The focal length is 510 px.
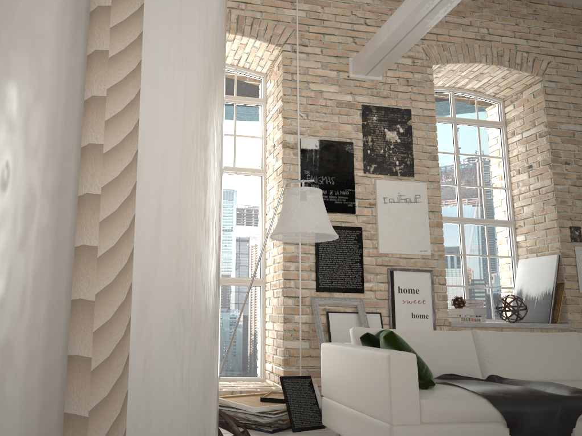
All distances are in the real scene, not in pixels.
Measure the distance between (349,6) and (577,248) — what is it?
374 cm

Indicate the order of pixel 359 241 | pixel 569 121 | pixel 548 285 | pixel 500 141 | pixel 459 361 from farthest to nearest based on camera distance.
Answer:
pixel 500 141, pixel 569 121, pixel 548 285, pixel 359 241, pixel 459 361

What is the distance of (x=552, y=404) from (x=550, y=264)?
328 cm

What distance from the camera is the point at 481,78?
264 inches

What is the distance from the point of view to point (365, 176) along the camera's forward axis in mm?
5584

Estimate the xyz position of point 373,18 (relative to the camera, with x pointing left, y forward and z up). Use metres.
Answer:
(-0.93, 5.99, 2.28)

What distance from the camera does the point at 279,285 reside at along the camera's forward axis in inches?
204

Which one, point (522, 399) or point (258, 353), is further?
point (258, 353)

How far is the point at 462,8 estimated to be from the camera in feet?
20.9

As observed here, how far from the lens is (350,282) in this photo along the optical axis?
5279 mm

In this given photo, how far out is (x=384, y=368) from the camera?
305 cm

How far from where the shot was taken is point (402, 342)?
129 inches

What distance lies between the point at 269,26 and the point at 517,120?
345 centimetres

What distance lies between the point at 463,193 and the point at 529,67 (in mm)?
1637

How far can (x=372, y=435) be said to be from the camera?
124 inches

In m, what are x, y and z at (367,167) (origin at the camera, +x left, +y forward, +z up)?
(-0.81, 5.59, 0.53)

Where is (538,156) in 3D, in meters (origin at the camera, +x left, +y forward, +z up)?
(-2.92, 6.53, 0.73)

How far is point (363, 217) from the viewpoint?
548 cm

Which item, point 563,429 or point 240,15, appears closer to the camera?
point 563,429

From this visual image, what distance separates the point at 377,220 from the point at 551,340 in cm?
188

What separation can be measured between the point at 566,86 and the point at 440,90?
1.40 metres

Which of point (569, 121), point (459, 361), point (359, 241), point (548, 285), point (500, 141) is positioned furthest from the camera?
point (500, 141)

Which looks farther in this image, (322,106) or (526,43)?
(526,43)
